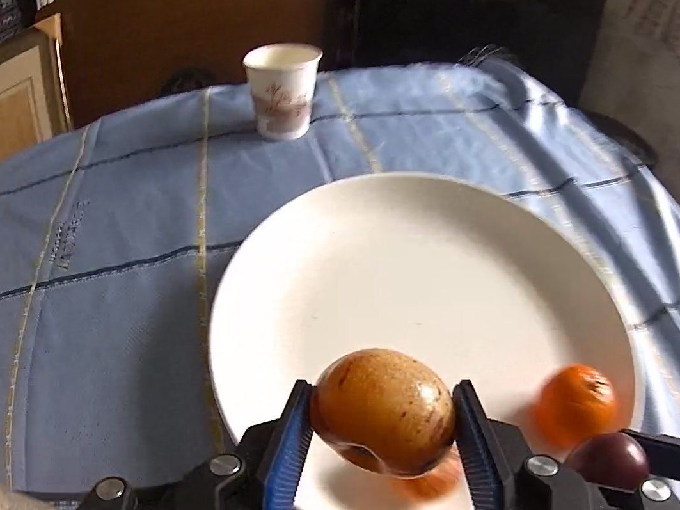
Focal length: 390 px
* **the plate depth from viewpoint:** 272 mm.
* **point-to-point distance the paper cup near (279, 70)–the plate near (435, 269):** 221 mm.
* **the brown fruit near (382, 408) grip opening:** 41 mm.
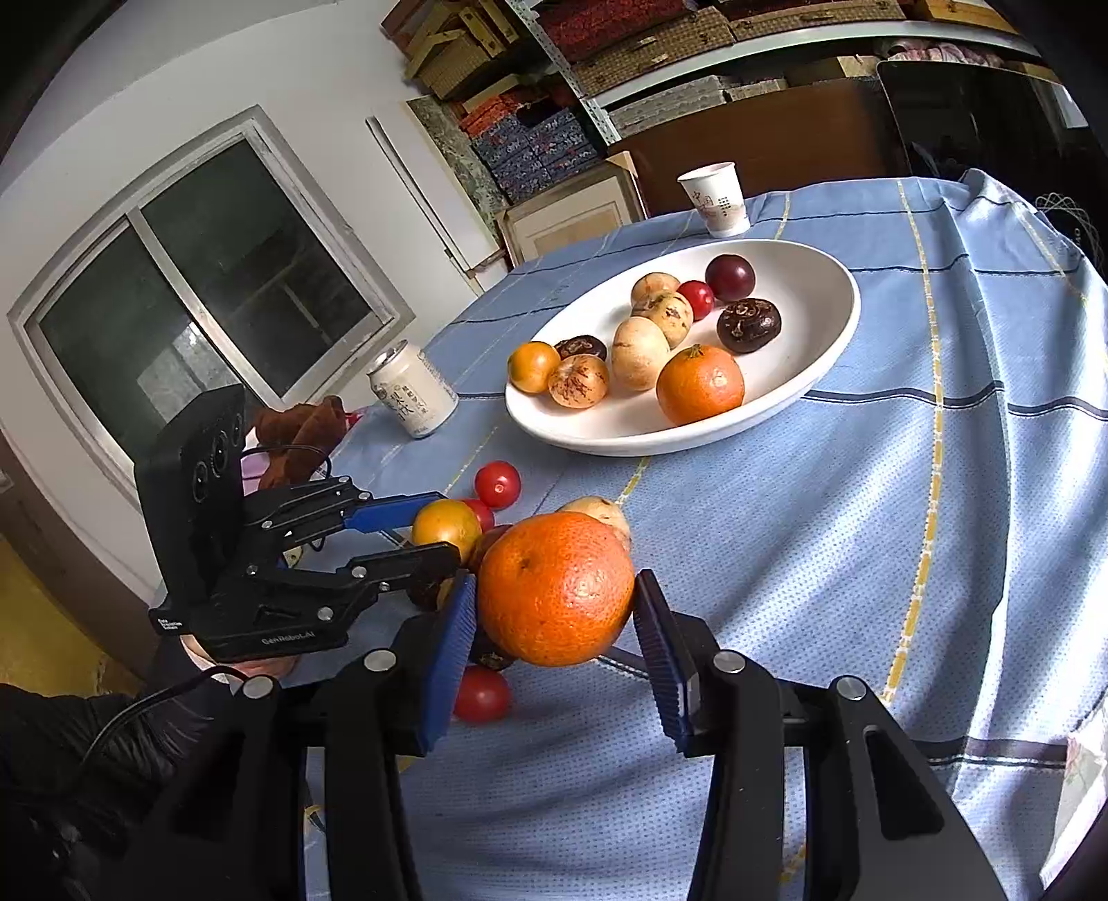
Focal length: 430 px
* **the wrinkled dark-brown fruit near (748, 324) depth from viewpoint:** 230 mm.
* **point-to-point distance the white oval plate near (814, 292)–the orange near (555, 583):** 265 mm.
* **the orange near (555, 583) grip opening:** 42 mm.
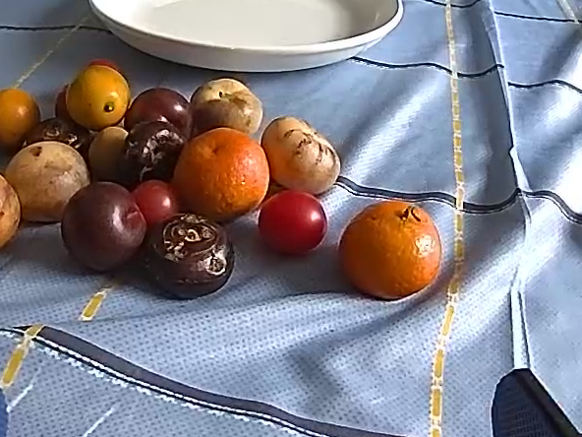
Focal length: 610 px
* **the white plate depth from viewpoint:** 516 mm.
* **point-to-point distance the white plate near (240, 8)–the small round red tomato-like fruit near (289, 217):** 295 mm.
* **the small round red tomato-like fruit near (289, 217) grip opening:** 32 mm.
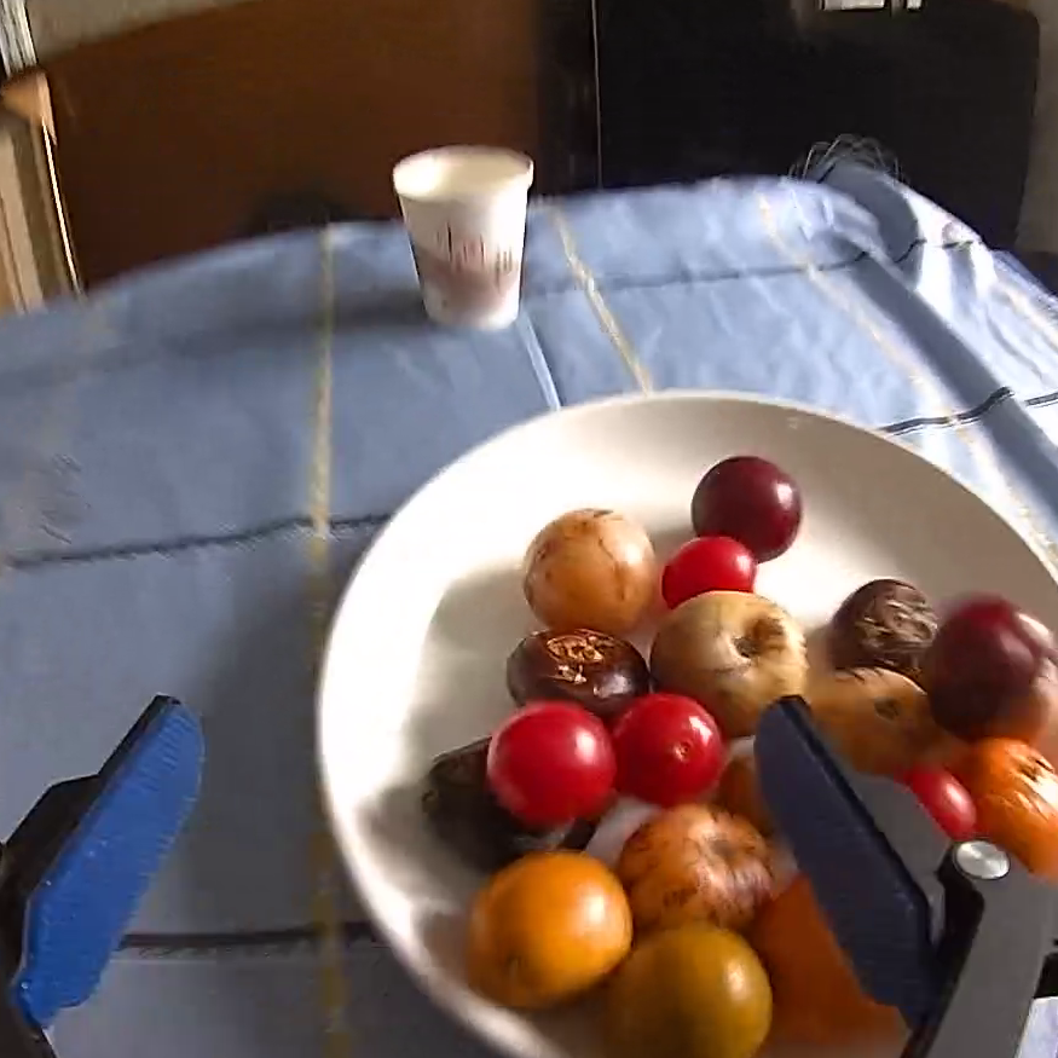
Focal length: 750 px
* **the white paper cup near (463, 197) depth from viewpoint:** 343 mm.
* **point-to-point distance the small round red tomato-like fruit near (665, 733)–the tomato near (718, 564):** 72 mm.
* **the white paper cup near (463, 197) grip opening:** 61 mm.
